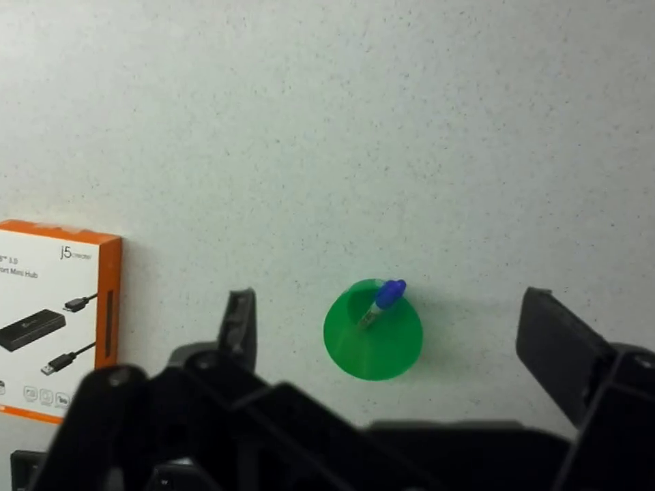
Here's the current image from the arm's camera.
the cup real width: 0.078 m
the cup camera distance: 0.394 m
